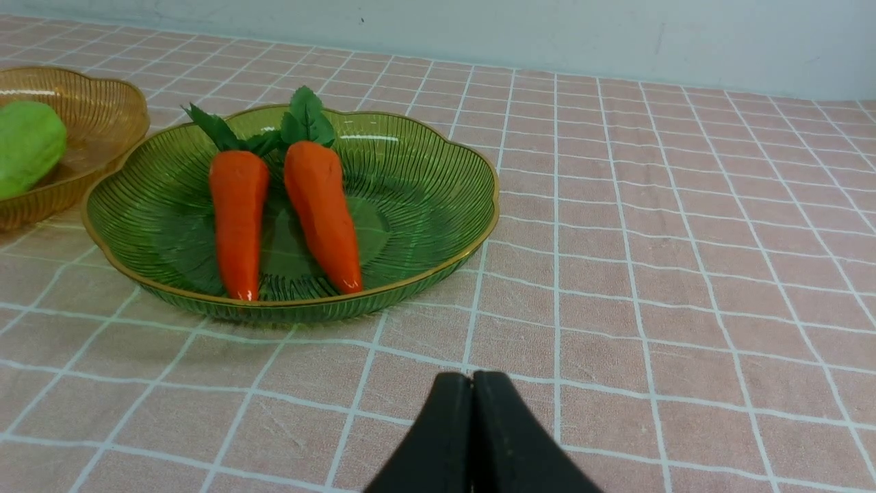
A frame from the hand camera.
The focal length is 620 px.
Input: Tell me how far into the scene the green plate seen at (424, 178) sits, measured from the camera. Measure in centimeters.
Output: around 46.0 centimeters
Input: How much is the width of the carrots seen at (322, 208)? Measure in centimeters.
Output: around 3.6 centimeters
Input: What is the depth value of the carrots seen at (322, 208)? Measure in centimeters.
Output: around 38.9 centimeters
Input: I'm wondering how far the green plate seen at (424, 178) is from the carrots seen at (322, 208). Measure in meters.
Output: around 0.098 meters
